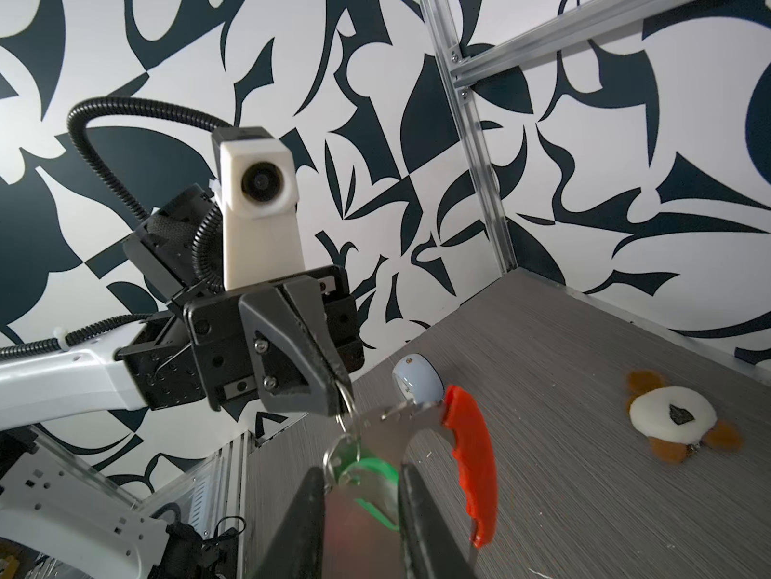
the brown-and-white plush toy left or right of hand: right
